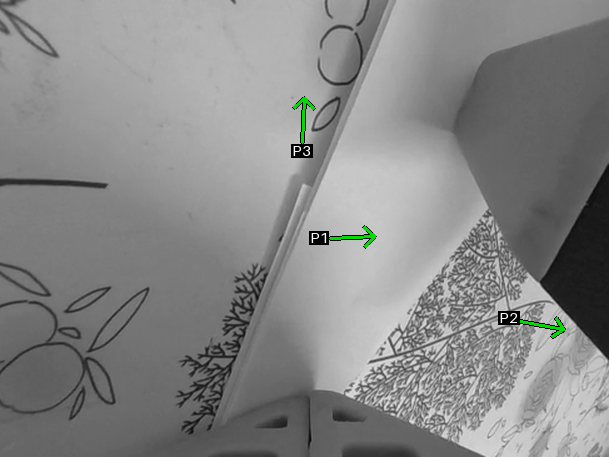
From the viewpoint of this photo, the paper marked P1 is 0.09 m away.
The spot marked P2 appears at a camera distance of 0.18 m.
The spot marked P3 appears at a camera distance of 0.07 m.
